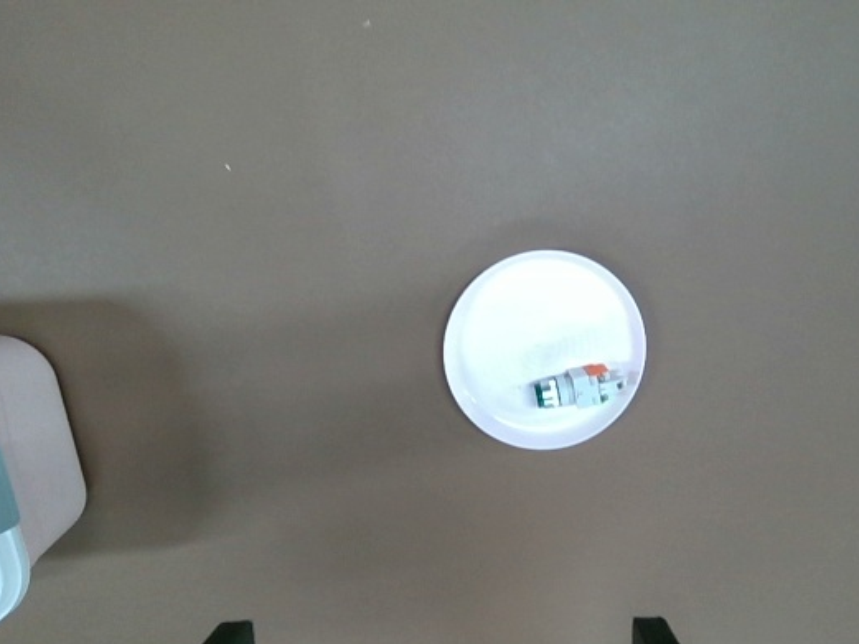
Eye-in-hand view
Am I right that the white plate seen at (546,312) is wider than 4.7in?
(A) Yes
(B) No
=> (A)
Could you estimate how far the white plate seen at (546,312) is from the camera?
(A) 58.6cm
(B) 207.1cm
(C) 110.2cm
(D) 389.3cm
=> (A)
